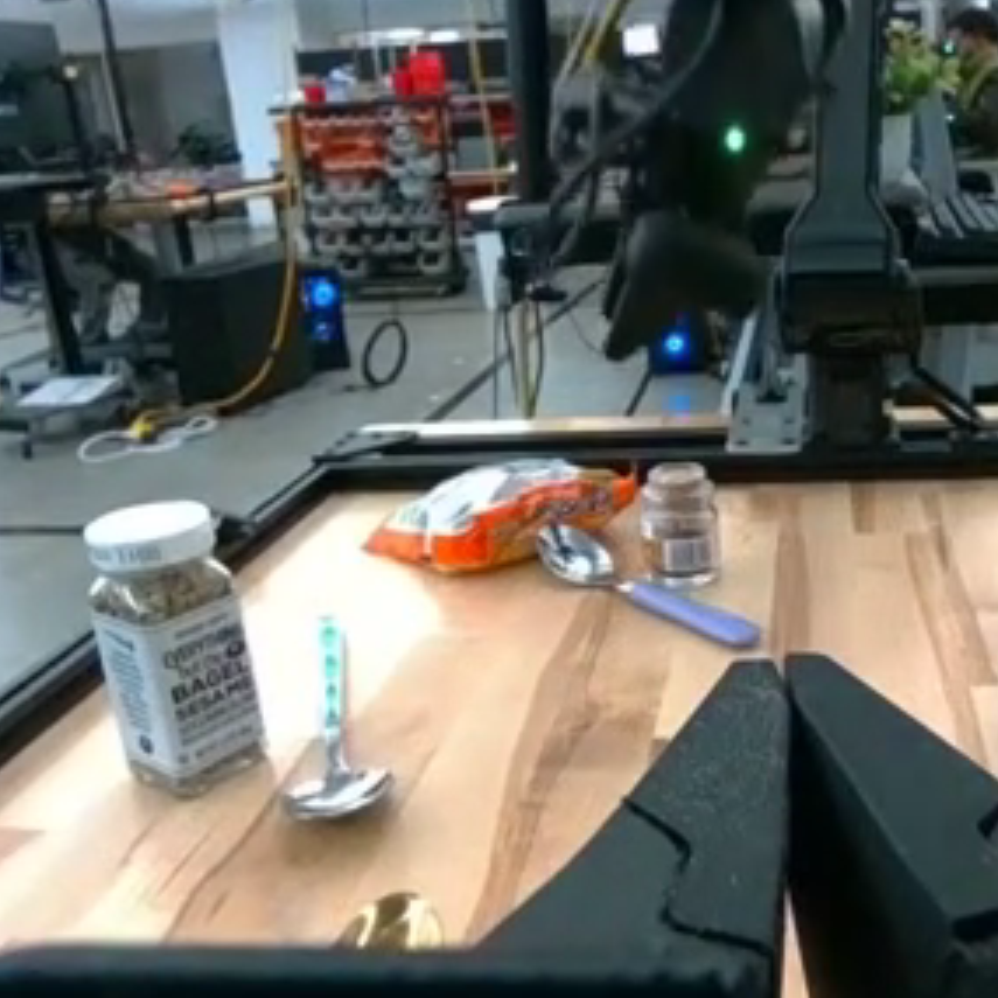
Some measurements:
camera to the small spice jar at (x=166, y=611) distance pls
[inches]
16.8 inches
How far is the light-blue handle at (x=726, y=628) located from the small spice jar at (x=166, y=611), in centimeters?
25.0 centimeters
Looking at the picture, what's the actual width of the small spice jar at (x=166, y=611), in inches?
2.1 inches
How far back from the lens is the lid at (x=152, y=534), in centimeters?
42.3 centimeters
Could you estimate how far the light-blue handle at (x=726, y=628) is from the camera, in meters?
0.549 meters
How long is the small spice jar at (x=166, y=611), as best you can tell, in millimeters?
115 millimeters
